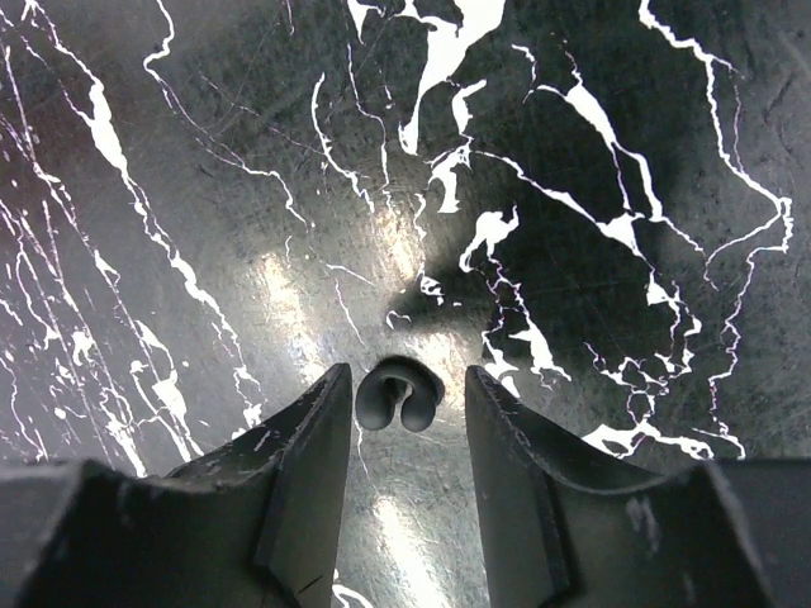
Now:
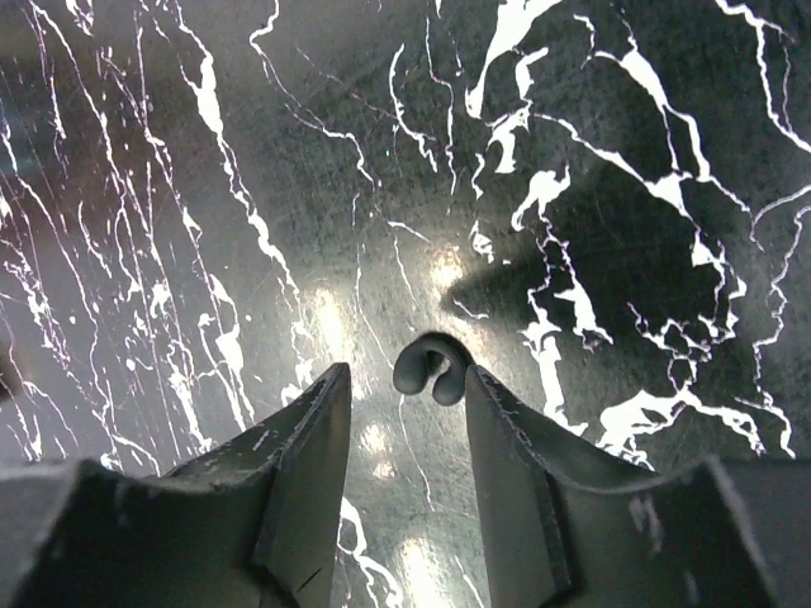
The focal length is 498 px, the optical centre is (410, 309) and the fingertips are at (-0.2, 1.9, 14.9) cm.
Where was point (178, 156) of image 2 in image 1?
[78, 194]
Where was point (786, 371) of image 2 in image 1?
[740, 402]
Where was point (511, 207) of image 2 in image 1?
[458, 248]
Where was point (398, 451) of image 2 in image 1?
[362, 488]
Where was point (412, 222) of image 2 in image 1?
[352, 264]
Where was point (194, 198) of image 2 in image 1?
[105, 240]
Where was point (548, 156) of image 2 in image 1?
[493, 196]
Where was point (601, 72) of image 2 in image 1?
[545, 107]
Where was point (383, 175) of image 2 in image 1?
[316, 215]
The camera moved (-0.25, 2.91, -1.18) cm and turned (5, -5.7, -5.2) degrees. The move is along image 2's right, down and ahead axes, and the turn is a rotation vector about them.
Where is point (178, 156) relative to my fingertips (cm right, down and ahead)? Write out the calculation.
Match in image 1: (78, 194)
Lens distortion: small
Corrected for the turn = (78, 194) rotated by (-5, 5.7, 5.2) degrees = (159, 219)
Parallax in y = 219 − 156 = 63 px
Pixels from centre = 219 − 309 = -90 px
Depth = (focal length × move down − pixels from centre × move ahead) ÷ parallax = (498 × 2.91 − (-90) × (-1.18)) ÷ 63 = (1449.18 − 106.2) ÷ 63 = 1342.98 ÷ 63 = 21.3 cm
Right of the camera = (x − centre x) × depth ÷ focal length = (178 − 410) × 21.3 ÷ 498 = -9.9 cm
Down from the camera = (y − centre y) × depth ÷ focal length = (156 − 309) × 21.3 ÷ 498 = -6.5 cm
Offset = (right, down, depth) − fingertips = (-9.9, -6.5, 21.3) − (-0.2, 1.9, 14.9) = (-9.7, -8.4, 6.4) cm
Would the fingertips close on that exact spot? no
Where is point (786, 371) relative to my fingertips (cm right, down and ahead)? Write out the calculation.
Match in image 1: (740, 402)
Lens distortion: small
Corrected for the turn = (740, 402) rotated by (-5, 5.7, 5.2) degrees = (813, 492)
Parallax in y = 492 − 371 = 121 px
Pixels from centre = 492 − 309 = 183 px
Depth = (focal length × move down − pixels from centre × move ahead) ÷ parallax = (498 × 2.91 − 183 × (-1.18)) ÷ 121 = (1449.18 − (-215.94)) ÷ 121 = 1665.12 ÷ 121 = 13.8 cm
Right of the camera ≈ 10.6 cm
Down from the camera ≈ 1.8 cm
Offset = (right, down, depth) − fingertips = (10.6, 1.8, 13.8) − (-0.2, 1.9, 14.9) = (10.8, -0.1, -1.1) cm
Would the fingertips close on that exact spot? no
